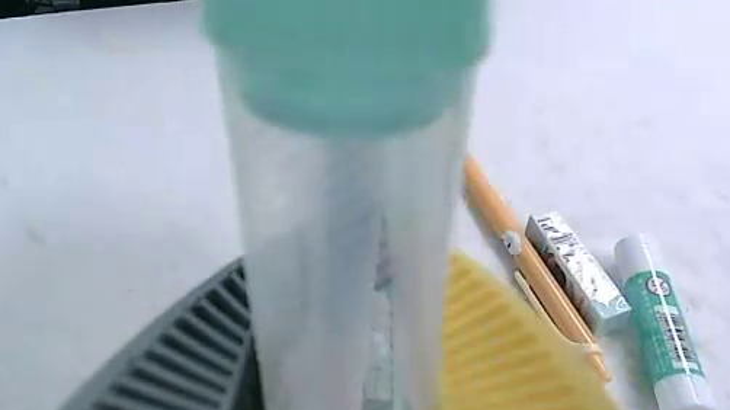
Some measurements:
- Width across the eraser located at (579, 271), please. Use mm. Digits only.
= 19
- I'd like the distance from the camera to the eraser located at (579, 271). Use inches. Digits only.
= 11.4
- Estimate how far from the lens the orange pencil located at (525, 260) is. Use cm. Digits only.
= 29.9
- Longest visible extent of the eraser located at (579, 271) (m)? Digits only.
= 0.059
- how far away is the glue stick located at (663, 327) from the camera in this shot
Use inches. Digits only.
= 10.4
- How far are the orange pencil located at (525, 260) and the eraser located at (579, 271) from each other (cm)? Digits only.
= 2.3
